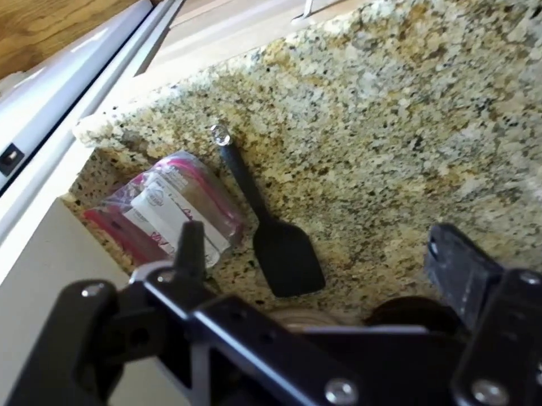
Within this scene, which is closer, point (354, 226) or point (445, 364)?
point (445, 364)

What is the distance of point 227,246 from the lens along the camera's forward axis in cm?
60.5

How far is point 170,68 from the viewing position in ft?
2.00

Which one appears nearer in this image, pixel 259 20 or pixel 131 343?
pixel 131 343

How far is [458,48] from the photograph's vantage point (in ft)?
1.57

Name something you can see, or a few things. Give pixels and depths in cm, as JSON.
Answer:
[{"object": "spatula", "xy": [287, 262], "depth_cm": 68.3}, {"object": "bag", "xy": [178, 209], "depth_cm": 54.2}]

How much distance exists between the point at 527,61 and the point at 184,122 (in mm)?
407

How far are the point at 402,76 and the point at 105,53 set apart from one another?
0.75 metres

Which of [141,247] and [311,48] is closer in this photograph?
[311,48]

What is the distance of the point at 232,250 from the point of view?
0.69 meters

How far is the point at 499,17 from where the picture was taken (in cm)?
45.9

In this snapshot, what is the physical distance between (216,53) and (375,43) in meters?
0.21

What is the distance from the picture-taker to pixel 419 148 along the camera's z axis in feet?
1.84

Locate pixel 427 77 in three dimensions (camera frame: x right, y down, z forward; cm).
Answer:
(18.2, -14.7, 50.0)

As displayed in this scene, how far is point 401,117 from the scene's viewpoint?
0.53 metres

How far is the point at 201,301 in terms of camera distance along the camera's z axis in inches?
4.02

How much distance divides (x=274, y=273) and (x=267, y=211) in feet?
0.42

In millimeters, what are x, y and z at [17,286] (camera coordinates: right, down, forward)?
(-255, 84, 399)
